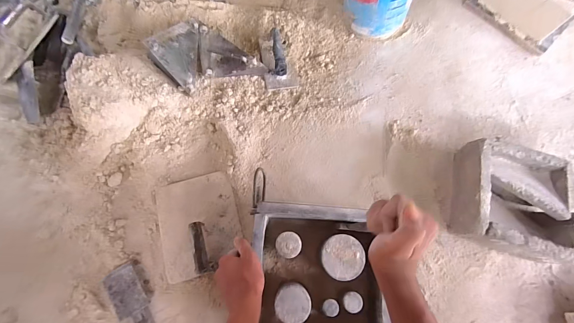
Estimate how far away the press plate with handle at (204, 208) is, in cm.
57.5
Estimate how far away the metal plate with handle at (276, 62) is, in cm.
70.4
